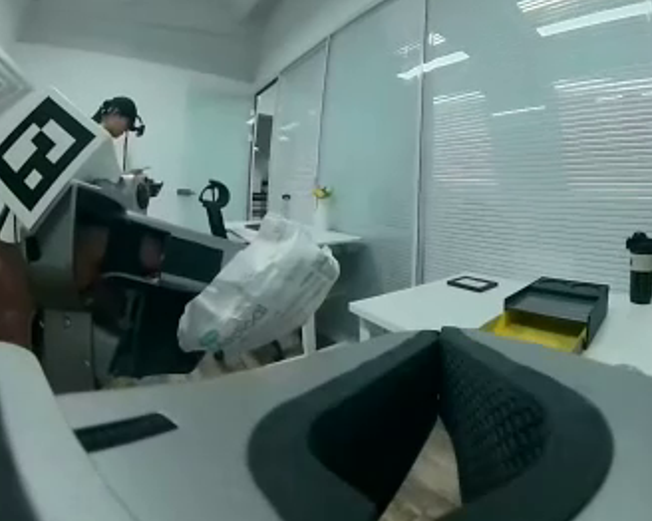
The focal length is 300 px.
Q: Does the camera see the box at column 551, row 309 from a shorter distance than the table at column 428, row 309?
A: yes
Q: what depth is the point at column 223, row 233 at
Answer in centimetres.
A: I'd say 192.7 cm.
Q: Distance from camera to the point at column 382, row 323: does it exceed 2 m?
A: no
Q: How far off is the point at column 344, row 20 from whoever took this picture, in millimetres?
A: It's about 1846 mm away.
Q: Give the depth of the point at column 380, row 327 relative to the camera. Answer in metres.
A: Looks like 0.835 m.
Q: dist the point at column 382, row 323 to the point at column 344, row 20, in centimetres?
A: The distance is about 219.3 cm.
